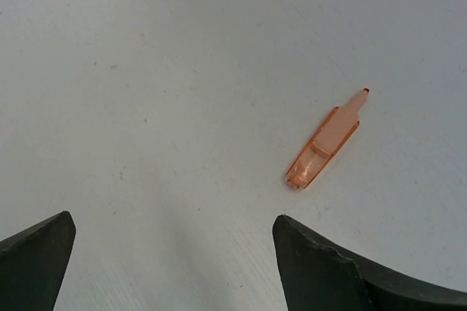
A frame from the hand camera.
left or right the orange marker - right
